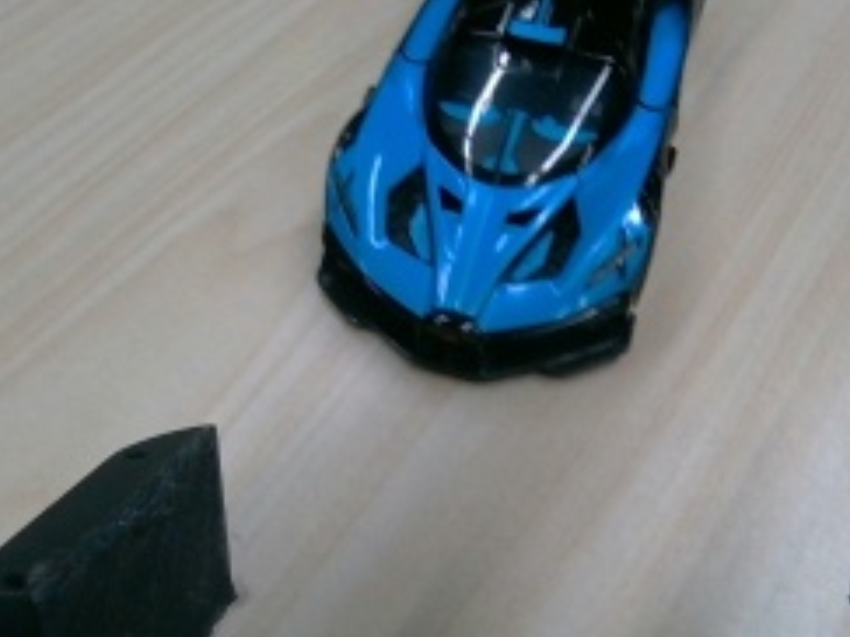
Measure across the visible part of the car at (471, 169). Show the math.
Real size ≈ 6.6 cm
Endpoints: (333, 149), (658, 198)
Apparent size = √((658 − 333)² + (198 − 149)²) = 329 px
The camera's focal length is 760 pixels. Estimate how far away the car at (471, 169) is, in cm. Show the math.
Distance from the camera = focal length × real size ÷ apparent size = 760 × 6.6 ÷ 329 = 15.2 cm
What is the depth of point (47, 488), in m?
0.143
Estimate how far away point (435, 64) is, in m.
0.160
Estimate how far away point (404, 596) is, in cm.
13.4
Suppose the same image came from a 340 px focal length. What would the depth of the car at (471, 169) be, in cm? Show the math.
Distance from the camera = focal length × real size ÷ apparent size = 340 × 6.6 ÷ 329 = 6.8 cm
